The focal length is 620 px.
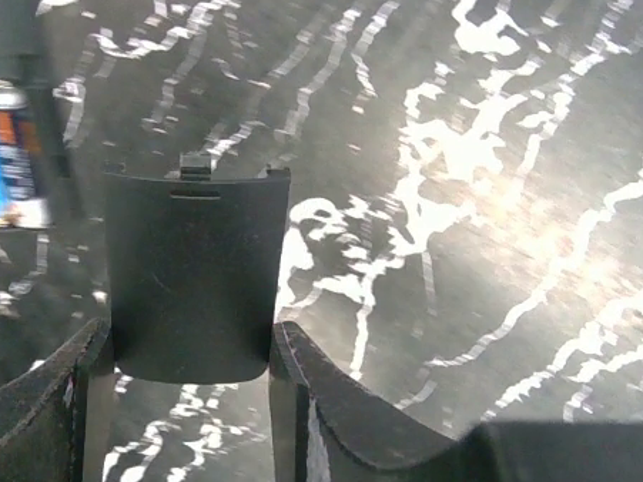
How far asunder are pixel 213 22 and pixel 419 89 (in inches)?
4.25

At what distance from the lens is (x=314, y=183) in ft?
1.005

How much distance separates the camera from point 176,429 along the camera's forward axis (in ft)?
1.043

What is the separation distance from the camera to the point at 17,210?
0.554ft

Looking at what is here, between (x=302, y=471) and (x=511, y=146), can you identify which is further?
(x=511, y=146)

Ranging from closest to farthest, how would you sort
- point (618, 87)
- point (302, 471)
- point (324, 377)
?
point (302, 471) → point (324, 377) → point (618, 87)

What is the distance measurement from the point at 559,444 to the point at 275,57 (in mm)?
292

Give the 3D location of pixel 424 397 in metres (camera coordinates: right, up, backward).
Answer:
(0.047, -0.074, -0.302)

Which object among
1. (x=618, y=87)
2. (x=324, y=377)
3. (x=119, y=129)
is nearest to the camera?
(x=324, y=377)

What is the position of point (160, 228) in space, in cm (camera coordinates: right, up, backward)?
(-3.4, 0.3, -12.6)

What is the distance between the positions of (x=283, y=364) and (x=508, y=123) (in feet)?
0.713

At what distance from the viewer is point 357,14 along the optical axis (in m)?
0.302

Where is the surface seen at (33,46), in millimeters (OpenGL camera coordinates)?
(-73, 49, -148)

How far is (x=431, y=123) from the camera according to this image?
0.299m

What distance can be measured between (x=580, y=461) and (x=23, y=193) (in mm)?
166

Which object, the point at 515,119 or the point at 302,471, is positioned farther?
the point at 515,119

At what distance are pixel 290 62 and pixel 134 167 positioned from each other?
0.316 feet

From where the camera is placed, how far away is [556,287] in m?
0.294

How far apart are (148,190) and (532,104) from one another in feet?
0.720

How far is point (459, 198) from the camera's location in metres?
0.298

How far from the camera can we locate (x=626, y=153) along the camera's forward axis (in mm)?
289

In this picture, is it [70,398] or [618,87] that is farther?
[618,87]

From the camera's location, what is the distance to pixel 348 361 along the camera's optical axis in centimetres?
30.6
